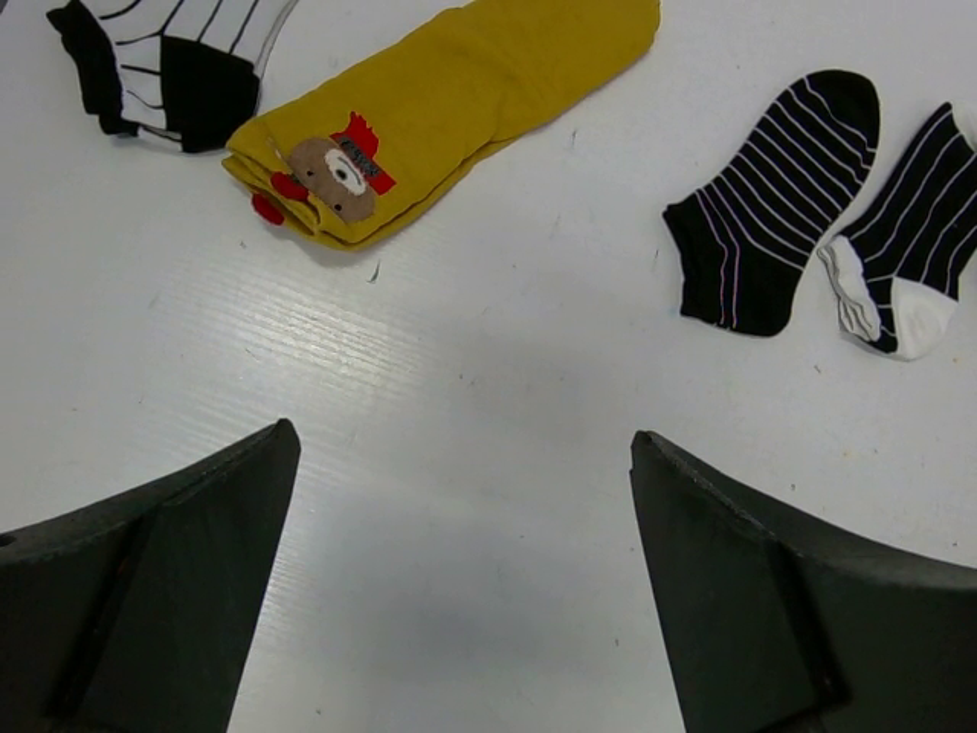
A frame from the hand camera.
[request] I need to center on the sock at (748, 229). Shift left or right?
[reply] Right.
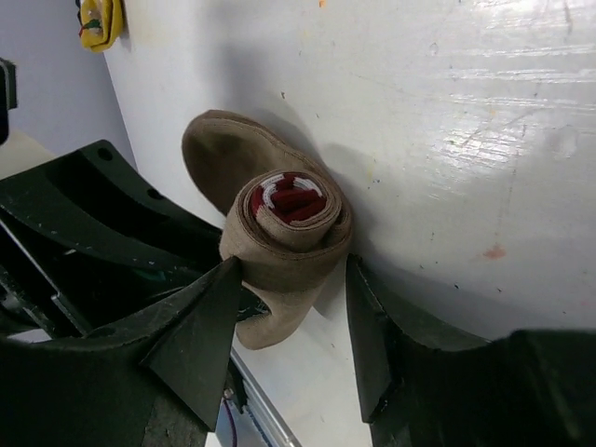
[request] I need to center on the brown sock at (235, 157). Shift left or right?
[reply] Left.
